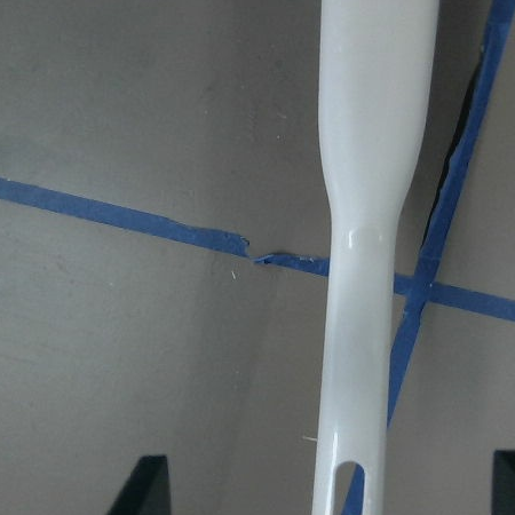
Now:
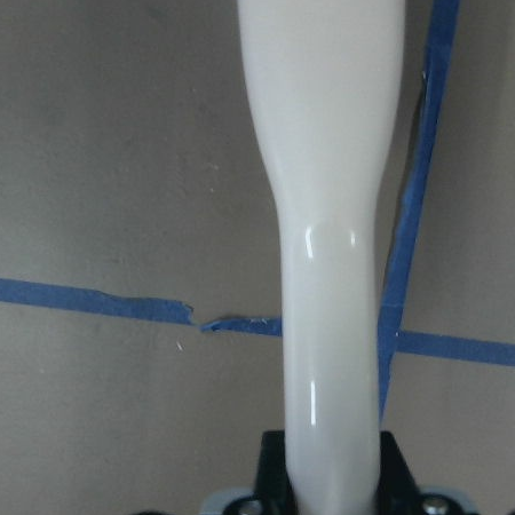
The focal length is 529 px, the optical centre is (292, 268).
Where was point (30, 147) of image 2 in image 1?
[124, 83]
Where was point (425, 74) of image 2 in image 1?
[483, 49]
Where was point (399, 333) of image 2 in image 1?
[433, 284]
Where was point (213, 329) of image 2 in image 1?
[265, 262]
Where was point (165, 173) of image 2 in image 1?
[238, 117]
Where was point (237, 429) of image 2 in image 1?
[276, 356]
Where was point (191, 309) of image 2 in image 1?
[248, 243]
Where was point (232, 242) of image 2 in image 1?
[291, 185]
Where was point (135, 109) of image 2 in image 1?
[218, 57]
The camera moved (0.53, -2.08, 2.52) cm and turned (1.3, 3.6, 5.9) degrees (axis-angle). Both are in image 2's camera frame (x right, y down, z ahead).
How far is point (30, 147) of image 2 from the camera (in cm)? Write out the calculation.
In image 1: (124, 83)
Lens distortion: small
Corrected for the turn = (124, 83) rotated by (-1.3, -3.6, -5.9) degrees = (70, 112)
Disparity in x = 70 - 30 = 40 px
Pixels from centre = 70 - 292 = -222 px
Depth = (focal length * move right - pixels from centre * move ahead) / disparity = (529 * 0.53 - (-222) * 2.52) / 40 = (280.37 - (-559.44)) / 40 = 839.81 / 40 = 21.0 cm
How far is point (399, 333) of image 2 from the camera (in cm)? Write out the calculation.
In image 1: (433, 284)
Lens distortion: small
Corrected for the turn = (433, 284) rotated by (-1.3, -3.6, -5.9) degrees = (400, 283)
Disparity in y = 283 - 333 = -50 px
Pixels from centre = 283 - 268 = 15 px
Depth = (focal length * move down - pixels from centre * move ahead) / disparity = (529 * (-2.08) - 15 * 2.52) / (-50) = (-1100.32 - 37.8) / (-50) = -1138.12 / (-50) = 22.8 cm
